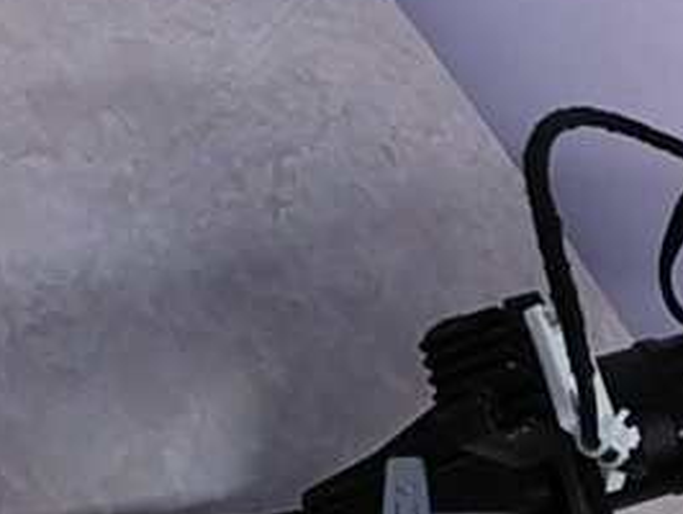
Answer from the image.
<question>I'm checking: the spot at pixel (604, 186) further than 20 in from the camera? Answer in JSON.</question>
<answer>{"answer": true}</answer>
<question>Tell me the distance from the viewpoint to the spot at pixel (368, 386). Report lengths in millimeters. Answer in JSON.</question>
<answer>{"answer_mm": 434}</answer>
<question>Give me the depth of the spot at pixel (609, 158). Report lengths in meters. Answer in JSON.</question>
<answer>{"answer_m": 0.745}</answer>
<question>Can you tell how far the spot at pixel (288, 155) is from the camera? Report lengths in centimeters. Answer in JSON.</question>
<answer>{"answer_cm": 50.9}</answer>
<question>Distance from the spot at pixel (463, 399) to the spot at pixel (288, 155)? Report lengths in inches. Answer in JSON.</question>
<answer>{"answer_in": 11.9}</answer>
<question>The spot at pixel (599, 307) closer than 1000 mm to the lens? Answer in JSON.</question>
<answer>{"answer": true}</answer>
